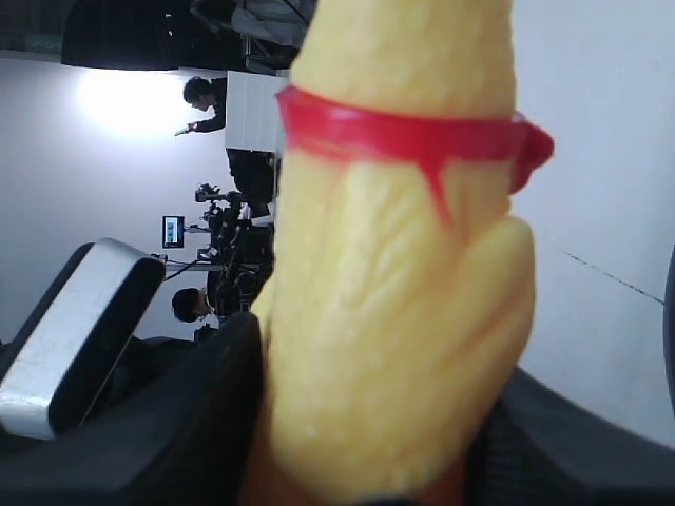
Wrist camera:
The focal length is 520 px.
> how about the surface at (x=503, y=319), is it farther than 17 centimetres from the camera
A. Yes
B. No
B
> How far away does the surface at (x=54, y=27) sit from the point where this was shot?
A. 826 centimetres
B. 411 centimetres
B
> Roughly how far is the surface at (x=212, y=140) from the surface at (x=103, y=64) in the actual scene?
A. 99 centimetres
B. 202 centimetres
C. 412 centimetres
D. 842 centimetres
A
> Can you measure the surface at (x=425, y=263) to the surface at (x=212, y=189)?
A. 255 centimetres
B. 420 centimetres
B
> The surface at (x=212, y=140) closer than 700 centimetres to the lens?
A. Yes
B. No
A
